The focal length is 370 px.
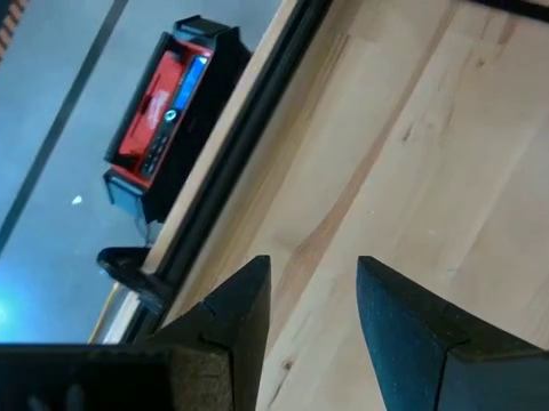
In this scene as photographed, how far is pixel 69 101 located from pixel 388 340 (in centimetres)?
187.8

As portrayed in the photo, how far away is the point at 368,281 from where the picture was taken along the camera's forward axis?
0.091m

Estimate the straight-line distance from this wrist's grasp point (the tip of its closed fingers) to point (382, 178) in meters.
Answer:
0.189

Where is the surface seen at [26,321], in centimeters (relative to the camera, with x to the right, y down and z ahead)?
(-104.2, 48.9, 156.9)

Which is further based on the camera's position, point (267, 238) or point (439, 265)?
point (267, 238)

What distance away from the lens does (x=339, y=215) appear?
0.288m

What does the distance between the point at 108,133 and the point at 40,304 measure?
0.768m

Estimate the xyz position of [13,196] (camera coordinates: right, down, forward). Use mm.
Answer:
(-1179, -38, 1689)

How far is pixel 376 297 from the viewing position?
8.7 centimetres

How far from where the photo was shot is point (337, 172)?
29.3 cm

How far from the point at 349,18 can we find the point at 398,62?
5.9cm

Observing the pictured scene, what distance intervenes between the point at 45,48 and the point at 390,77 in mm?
1961

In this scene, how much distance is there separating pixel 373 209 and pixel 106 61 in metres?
1.651

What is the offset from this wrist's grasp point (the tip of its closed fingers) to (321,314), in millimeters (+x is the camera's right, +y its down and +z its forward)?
(23, 64, 173)

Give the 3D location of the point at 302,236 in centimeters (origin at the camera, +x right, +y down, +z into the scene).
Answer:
(2.3, 2.5, 29.6)

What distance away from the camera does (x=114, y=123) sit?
5.024ft

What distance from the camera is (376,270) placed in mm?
93

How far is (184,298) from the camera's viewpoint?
0.323 meters

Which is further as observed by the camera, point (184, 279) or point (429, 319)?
point (184, 279)

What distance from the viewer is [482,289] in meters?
0.247

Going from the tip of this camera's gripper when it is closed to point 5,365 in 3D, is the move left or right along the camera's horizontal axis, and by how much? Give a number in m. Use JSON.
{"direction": "left", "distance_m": 0.039}

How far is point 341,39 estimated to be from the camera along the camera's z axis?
0.306 meters

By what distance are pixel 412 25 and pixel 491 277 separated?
0.199 metres

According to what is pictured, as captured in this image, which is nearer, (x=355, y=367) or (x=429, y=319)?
(x=429, y=319)

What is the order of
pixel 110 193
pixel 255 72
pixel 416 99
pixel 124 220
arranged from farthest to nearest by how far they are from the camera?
pixel 124 220, pixel 110 193, pixel 255 72, pixel 416 99

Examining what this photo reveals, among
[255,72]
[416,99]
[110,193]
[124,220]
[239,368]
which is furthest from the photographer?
[124,220]

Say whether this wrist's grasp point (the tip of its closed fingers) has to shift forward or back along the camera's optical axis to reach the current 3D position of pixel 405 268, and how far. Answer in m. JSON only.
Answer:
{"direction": "forward", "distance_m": 0.157}
